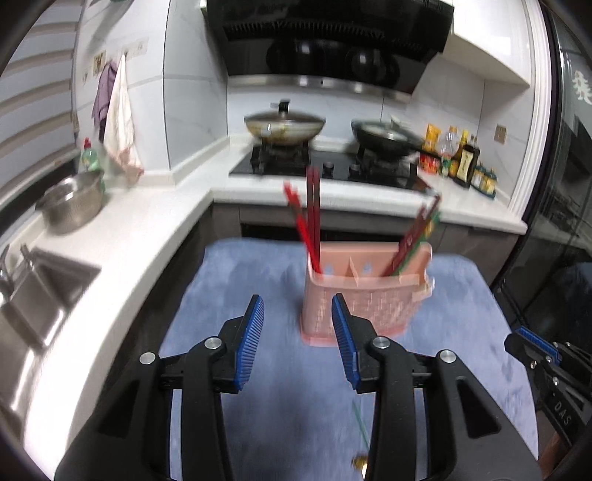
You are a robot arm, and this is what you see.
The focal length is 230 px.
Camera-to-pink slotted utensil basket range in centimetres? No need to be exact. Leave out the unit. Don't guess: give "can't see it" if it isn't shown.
26
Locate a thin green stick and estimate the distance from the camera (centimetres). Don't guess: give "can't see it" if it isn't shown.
(361, 426), 22 cm
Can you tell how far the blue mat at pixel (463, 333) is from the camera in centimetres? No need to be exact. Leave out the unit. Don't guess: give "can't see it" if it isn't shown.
33
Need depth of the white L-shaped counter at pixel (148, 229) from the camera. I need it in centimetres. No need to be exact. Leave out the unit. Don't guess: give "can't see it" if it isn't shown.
44
